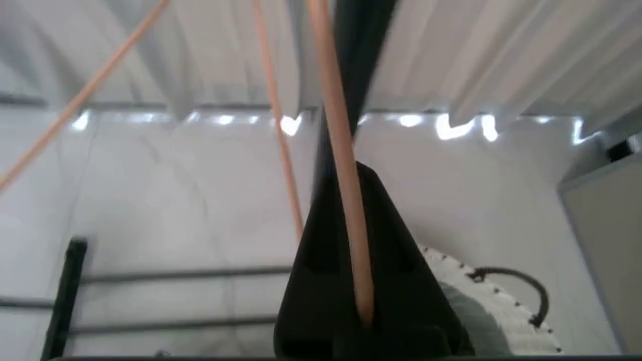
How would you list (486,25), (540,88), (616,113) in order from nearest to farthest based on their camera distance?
(486,25)
(540,88)
(616,113)

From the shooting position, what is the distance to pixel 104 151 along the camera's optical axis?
1144 mm

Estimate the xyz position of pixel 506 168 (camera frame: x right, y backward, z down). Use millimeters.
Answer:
(708, -1215, -47)

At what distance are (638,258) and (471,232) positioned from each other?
462mm

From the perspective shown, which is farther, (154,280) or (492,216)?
(492,216)

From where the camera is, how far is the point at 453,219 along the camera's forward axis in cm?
112.4

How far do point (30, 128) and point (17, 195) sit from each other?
0.833ft

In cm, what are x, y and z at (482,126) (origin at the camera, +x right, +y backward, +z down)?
(64.1, -126.4, -21.4)

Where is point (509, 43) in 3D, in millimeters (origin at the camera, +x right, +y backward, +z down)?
(532, -894, -385)

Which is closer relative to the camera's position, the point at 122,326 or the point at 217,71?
the point at 122,326

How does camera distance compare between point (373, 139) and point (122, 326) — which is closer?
point (122, 326)

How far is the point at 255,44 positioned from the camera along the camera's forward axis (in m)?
1.007

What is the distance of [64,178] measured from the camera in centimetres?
110.2

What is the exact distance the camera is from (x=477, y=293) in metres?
0.659

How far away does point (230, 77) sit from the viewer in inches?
44.14

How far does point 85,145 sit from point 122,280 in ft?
1.690

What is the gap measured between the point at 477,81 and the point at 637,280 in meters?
0.768

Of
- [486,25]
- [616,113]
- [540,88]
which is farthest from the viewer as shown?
[616,113]

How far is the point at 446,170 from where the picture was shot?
1.194 meters

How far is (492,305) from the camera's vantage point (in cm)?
66.2

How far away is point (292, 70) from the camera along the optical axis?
1.030 meters

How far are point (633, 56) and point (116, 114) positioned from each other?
68.91 inches

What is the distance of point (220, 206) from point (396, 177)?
0.626m
